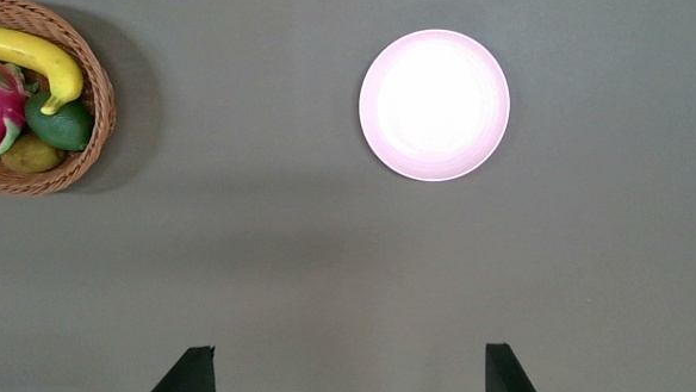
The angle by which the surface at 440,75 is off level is 0°.
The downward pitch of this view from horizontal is 78°.
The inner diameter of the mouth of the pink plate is 18 centimeters.
